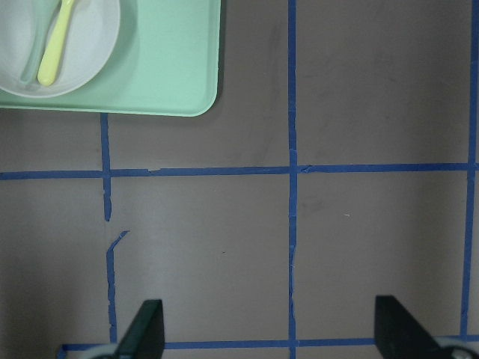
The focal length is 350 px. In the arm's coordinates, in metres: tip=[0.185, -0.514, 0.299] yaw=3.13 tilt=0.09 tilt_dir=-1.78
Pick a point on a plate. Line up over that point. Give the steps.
Plate: at (93, 29)
Where the gripper would land: (248, 220)
Offset right in the picture ~ -0.190 m
Offset up in the picture ~ 0.247 m
Picture right, in the arm's axes = (cos(yaw), sin(yaw)) = (cos(3.13), sin(3.13)) = (-1.000, 0.012)
Picture up, in the arm's axes = (-sin(yaw), cos(yaw)) = (-0.012, -1.000)
Move = offset right * picture right + offset up * picture up = -0.190 * (-1.000, 0.012) + 0.247 * (-0.012, -1.000) = (0.187, -0.249) m
New position = tip + move = (0.185, -0.514) + (0.187, -0.249) = (0.372, -0.763) m
Distance to move = sqrt(0.187**2 + (-0.249)**2) = 0.311 m
Lined up to begin with (within 0.02 m)? 0.311 >= 0.02, so no
